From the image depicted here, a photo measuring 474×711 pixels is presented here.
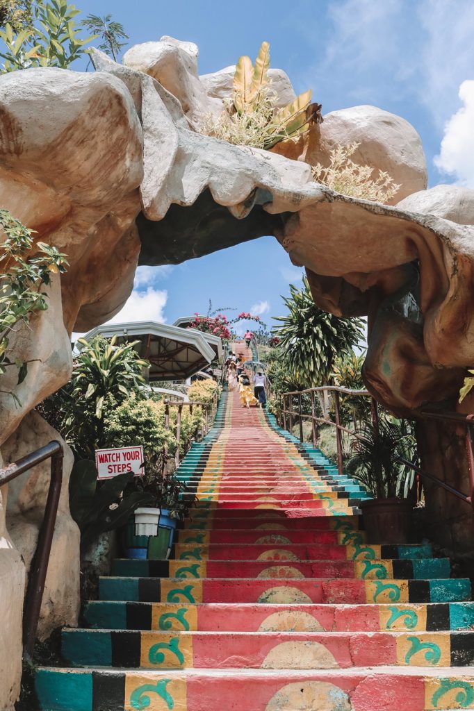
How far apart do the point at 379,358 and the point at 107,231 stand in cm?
251

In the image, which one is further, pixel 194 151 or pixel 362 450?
pixel 362 450

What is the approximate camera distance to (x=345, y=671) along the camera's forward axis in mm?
2910

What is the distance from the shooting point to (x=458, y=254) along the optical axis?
387cm

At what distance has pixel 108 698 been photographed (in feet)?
9.02

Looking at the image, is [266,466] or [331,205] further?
[266,466]

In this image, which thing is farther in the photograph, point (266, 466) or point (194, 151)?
point (266, 466)

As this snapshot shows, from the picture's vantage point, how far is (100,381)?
6.50 metres

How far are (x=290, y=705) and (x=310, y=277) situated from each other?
3.66 m

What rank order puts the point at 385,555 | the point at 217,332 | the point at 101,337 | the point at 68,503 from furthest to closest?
the point at 217,332 > the point at 101,337 > the point at 385,555 > the point at 68,503

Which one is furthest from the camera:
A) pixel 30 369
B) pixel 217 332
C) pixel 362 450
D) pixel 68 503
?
pixel 217 332

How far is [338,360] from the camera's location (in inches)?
463

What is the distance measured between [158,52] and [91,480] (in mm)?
3613

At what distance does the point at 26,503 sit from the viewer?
3.31 metres

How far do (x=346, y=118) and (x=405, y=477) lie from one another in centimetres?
397

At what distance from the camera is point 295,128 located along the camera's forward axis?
5062 mm

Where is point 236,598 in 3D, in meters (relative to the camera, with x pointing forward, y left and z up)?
(3.91, 0.00, -1.64)

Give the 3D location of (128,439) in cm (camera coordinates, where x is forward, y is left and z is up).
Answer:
(592, 110, -85)

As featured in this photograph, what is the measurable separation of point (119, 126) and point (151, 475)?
319 cm

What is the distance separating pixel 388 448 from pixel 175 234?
2760mm

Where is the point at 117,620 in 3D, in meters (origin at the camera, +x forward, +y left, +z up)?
(3.59, 0.74, -1.64)

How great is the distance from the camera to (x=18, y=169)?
297 cm

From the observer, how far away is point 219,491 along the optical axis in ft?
22.5
